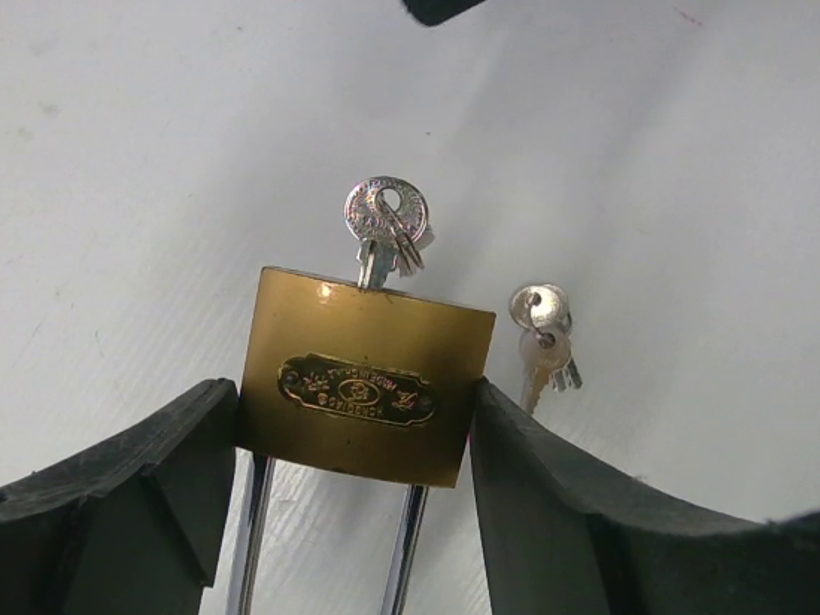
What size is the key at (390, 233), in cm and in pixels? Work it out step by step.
Real span ≈ 2.3 cm
Opposite edges: (379, 178), (398, 270)
Apparent span = √((398 − 379)² + (270 − 178)²) = 94 px
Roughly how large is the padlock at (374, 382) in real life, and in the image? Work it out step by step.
Real span ≈ 5.4 cm
Opposite edges: (246, 358), (473, 402)
Apparent span = √((473 − 246)² + (402 − 358)²) = 231 px
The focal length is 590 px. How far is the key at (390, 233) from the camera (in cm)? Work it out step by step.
Distance = focal length × real span ÷ apparent span = 590 × 2.3 ÷ 94 = 14.4 cm
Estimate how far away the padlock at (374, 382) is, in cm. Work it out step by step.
Distance = focal length × real span ÷ apparent span = 590 × 5.4 ÷ 231 = 13.8 cm
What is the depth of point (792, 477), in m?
0.222
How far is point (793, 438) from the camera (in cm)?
22.3
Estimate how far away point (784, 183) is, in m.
0.233
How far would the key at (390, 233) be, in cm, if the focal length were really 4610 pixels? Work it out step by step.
Distance = focal length × real span ÷ apparent span = 4610 × 2.3 ÷ 94 = 112.8 cm
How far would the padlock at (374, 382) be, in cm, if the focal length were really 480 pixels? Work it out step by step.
Distance = focal length × real span ÷ apparent span = 480 × 5.4 ÷ 231 = 11.2 cm
